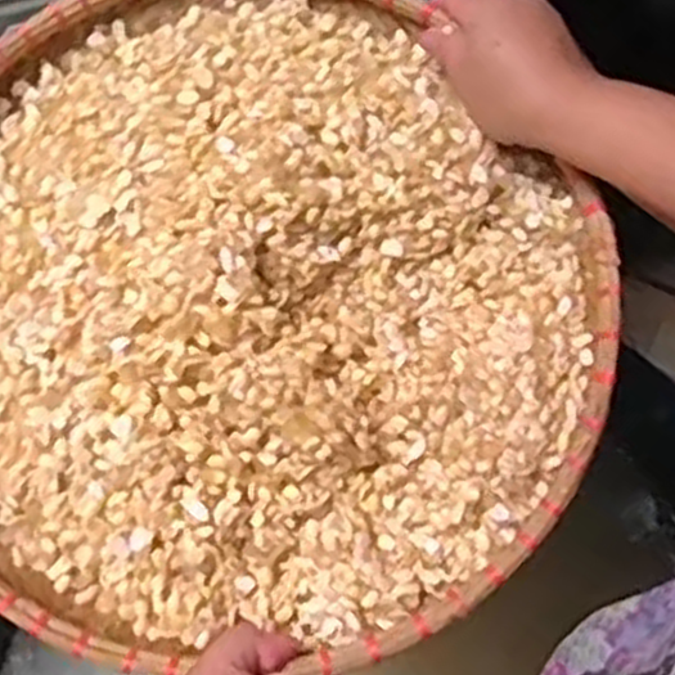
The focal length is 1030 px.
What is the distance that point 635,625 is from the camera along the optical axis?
1.482ft

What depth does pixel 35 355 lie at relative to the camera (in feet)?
1.720

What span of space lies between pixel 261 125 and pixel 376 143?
61 mm

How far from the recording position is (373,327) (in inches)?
21.30

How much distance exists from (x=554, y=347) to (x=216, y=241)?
178mm

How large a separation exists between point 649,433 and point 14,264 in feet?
1.779

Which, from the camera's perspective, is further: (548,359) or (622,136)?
(548,359)

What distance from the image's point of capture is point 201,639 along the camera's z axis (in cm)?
49.4

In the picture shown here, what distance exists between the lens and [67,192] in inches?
21.27

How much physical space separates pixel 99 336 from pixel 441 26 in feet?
0.778

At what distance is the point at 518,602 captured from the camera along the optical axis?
3.496 ft

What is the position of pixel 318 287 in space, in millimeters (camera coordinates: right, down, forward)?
(-10, -27, 545)

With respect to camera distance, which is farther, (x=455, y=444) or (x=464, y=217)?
(x=464, y=217)

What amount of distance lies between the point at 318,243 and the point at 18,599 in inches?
8.46

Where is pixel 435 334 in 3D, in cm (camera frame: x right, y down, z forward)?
(5.3, -0.2, 55.0)

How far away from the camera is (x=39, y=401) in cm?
51.8

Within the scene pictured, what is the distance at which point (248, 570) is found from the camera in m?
0.510

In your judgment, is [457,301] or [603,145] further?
[457,301]

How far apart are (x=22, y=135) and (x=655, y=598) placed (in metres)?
0.389

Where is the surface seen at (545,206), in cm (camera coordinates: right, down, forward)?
(11.4, -7.2, 55.0)

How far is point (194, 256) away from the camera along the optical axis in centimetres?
50.6
